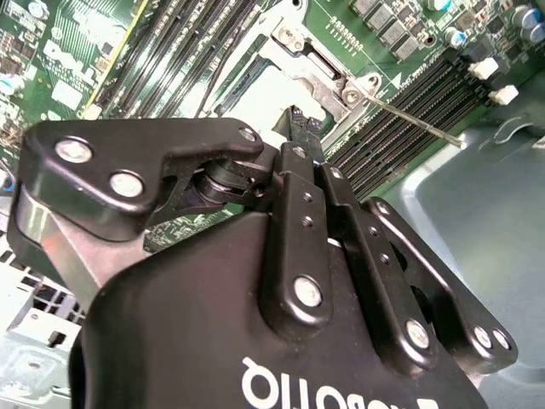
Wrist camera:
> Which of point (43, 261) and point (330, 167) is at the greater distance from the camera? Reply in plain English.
My answer is point (330, 167).
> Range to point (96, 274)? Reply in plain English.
Maybe 6.7 cm.
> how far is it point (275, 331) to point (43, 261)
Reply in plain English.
Roughly 5.7 cm in a straight line.
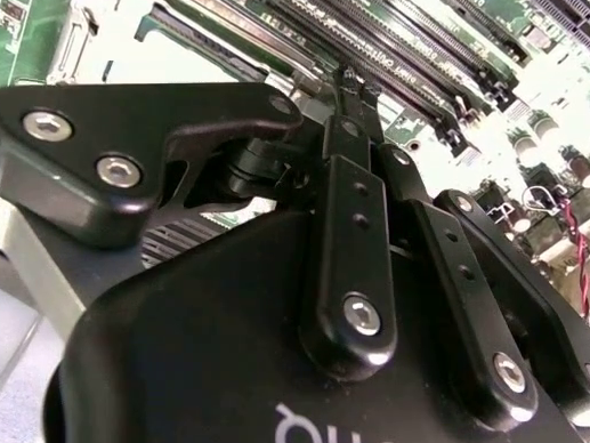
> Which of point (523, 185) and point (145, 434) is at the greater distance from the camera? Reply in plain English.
My answer is point (523, 185).
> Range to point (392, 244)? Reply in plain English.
Maybe 10.9 cm.
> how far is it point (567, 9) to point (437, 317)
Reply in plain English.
Roughly 10.2 cm in a straight line.
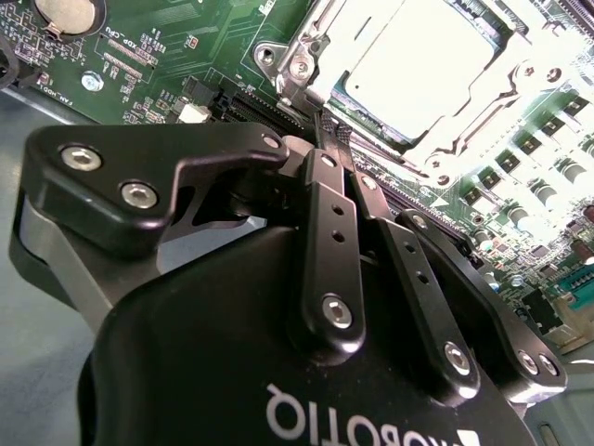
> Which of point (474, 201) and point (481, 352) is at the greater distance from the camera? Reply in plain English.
My answer is point (474, 201).
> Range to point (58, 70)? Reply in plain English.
Maybe 14.2 cm.
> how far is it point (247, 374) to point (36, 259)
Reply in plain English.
Roughly 5.7 cm in a straight line.
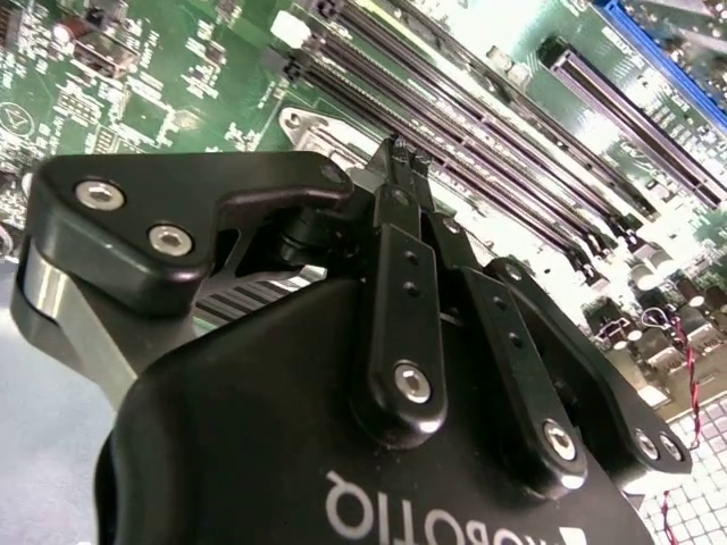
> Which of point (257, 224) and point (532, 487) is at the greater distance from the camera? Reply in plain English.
My answer is point (257, 224).
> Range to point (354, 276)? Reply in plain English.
Maybe 10.3 cm.
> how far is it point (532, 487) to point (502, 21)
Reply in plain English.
Roughly 13.3 cm in a straight line.
